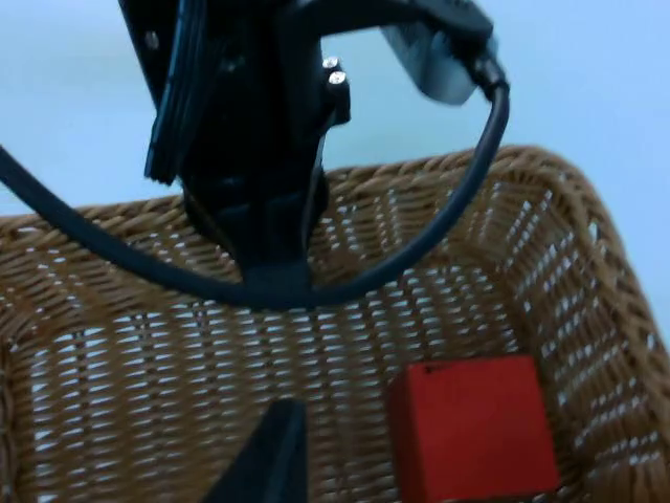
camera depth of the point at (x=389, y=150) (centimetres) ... 51
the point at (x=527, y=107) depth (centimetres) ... 55
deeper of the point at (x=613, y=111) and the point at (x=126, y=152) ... point at (x=613, y=111)
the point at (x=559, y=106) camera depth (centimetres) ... 56
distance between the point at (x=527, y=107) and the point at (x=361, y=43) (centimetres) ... 15
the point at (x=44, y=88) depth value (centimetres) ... 49
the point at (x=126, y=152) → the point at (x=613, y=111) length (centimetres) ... 41
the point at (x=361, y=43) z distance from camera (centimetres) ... 55
